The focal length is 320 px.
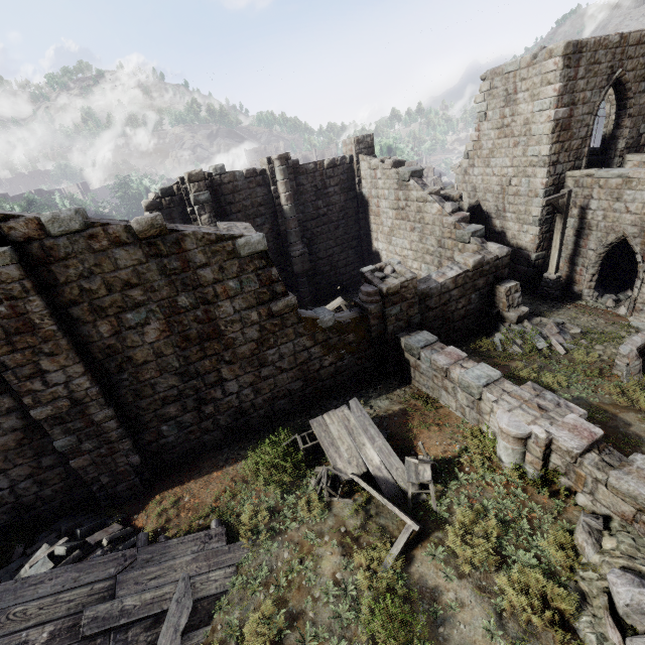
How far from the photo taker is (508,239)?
16641 millimetres

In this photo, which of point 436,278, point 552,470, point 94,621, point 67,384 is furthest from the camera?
point 436,278

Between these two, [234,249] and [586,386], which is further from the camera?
[586,386]

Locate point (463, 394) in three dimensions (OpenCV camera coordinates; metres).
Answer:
(3.79, 1.94, 8.70)

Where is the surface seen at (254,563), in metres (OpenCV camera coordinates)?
(-1.39, 4.95, 6.61)

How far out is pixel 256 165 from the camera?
7806 centimetres

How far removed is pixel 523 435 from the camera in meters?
6.66

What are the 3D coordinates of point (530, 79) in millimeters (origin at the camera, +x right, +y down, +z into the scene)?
(8525, -9970, 13211)

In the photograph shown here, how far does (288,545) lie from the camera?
678 centimetres

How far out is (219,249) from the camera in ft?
26.0

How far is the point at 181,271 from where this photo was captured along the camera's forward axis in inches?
305

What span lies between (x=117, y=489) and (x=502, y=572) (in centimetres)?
902

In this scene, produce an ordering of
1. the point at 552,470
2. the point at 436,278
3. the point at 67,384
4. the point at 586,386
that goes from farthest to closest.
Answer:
the point at 436,278
the point at 586,386
the point at 67,384
the point at 552,470

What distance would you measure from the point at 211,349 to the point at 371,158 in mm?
13677

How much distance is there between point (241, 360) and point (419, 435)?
5.40 meters

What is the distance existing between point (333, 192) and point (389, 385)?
1204cm

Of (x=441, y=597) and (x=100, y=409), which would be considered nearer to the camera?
(x=441, y=597)

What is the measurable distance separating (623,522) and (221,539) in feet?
25.4

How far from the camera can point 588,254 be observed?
14.1 metres

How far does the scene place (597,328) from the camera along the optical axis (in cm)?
1205

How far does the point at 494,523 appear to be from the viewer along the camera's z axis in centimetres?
619

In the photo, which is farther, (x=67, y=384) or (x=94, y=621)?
(x=67, y=384)

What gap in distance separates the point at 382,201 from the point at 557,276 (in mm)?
9017
